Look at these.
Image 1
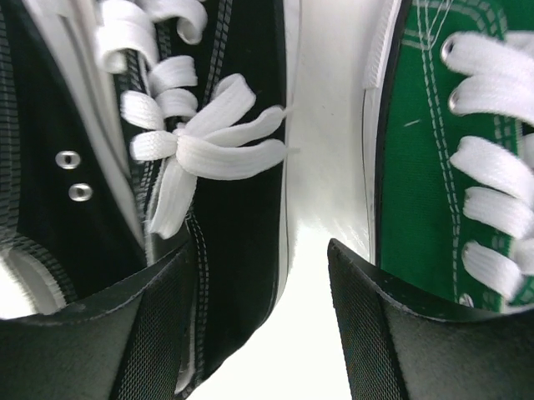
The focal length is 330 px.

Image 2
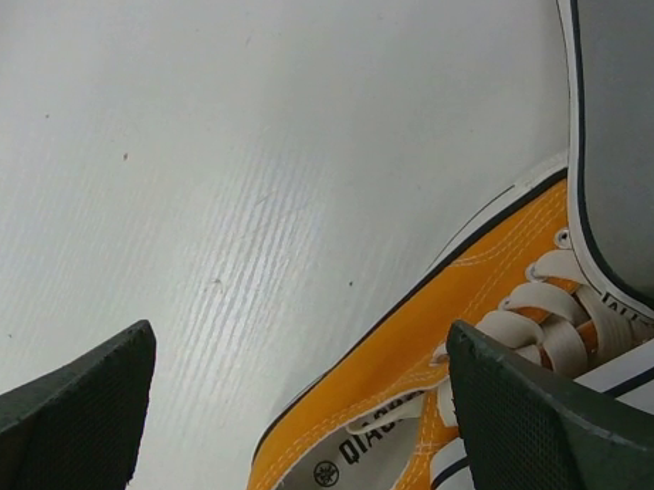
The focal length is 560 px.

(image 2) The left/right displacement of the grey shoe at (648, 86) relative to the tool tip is 10.5 cm right.
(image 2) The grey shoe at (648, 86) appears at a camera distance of 16.4 cm.
